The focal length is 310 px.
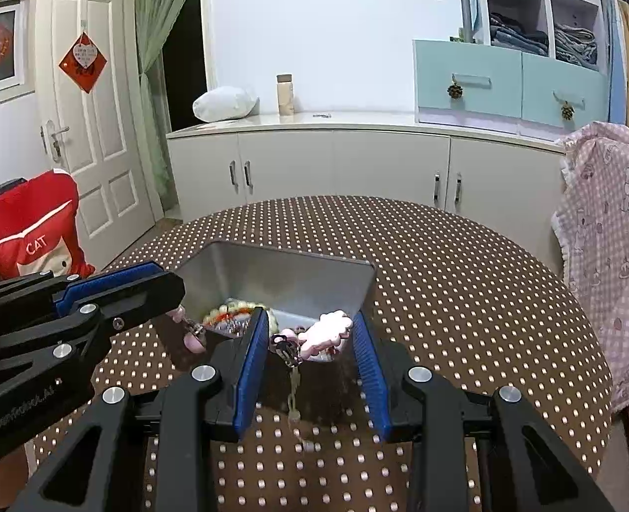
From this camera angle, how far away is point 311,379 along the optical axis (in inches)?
5.83

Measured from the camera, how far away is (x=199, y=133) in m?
1.099

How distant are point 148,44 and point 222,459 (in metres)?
2.441

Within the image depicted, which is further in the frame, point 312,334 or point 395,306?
point 395,306

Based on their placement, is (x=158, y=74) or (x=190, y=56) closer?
(x=190, y=56)

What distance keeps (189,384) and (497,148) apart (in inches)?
38.18

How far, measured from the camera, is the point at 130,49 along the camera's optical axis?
1.545 meters

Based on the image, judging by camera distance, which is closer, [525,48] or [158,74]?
[525,48]

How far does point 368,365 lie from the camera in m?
0.094

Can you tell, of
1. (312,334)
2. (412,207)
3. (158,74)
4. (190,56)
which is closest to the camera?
(312,334)

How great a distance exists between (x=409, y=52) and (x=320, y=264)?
1.273m

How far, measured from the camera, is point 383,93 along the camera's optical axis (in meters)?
1.201

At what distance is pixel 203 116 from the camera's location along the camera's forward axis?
1304 millimetres

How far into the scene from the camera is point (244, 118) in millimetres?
1336

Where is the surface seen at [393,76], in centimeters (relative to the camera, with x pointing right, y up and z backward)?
(35.1, 77.6, -114.3)

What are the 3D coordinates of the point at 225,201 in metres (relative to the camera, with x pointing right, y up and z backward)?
(-0.370, 0.225, -1.221)

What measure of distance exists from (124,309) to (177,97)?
2.548 metres

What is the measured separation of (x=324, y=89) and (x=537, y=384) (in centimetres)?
141.7

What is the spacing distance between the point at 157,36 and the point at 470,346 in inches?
94.12

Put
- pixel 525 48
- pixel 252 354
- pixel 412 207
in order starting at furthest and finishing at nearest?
pixel 525 48 > pixel 412 207 > pixel 252 354

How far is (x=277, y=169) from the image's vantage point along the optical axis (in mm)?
1067

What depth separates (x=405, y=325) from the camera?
245 millimetres

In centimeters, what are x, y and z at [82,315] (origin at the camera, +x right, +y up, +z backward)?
(-8.2, -2.3, -8.5)
